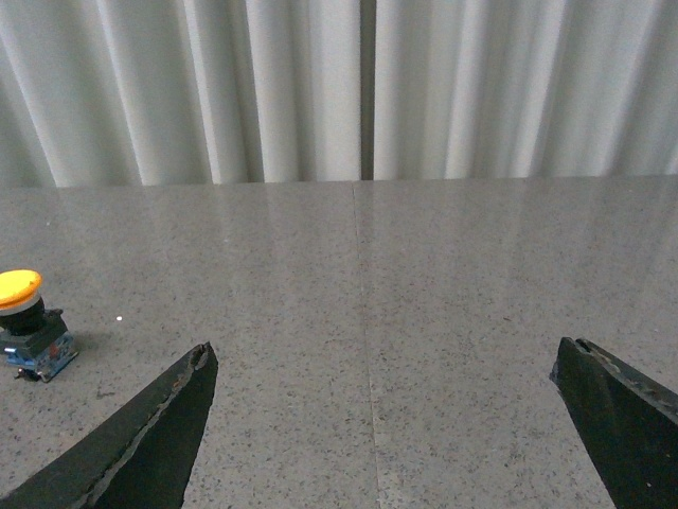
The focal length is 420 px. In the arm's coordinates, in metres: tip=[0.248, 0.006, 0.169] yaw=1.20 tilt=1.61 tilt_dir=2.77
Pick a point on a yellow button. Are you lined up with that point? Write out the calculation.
Yellow button: pixel (19, 285)
Where the gripper would land if it went straight down: below the picture
Offset right in the picture ≈ -0.232 m
Offset up in the picture ≈ 0.165 m
Picture right, in the arm's axes = (cos(yaw), sin(yaw)) = (cos(1.20), sin(1.20)) = (0.362, 0.932)
Picture up, in the arm's axes = (-sin(yaw), cos(yaw)) = (-0.932, 0.362)
Move = offset right × picture right + offset up × picture up = -0.232 × (0.362, 0.932) + 0.165 × (-0.932, 0.362) = (-0.238, -0.156) m
New position = tip + move = (0.248, 0.006) + (-0.238, -0.156) = (0.010, -0.150) m
Distance to move = √((-0.238)² + (-0.156)²) = 0.285 m
Lined up (within 0.02 m)? 0.285 ≥ 0.02, so no
